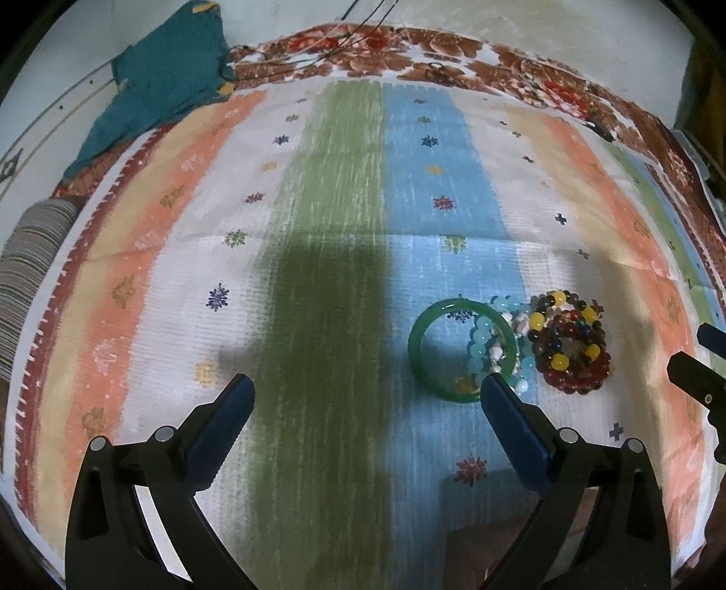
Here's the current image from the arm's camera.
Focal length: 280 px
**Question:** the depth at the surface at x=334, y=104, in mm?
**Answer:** The surface at x=334, y=104 sits about 352 mm away.

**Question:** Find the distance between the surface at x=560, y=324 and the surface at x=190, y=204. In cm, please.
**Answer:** ~37.3 cm

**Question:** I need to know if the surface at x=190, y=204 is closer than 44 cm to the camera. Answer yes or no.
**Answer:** yes

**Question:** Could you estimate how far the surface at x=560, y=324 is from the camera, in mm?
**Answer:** I'd estimate 178 mm.

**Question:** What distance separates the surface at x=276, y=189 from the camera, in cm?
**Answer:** Approximately 25.6 cm.

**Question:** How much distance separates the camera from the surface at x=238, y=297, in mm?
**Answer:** Roughly 197 mm from the viewpoint.

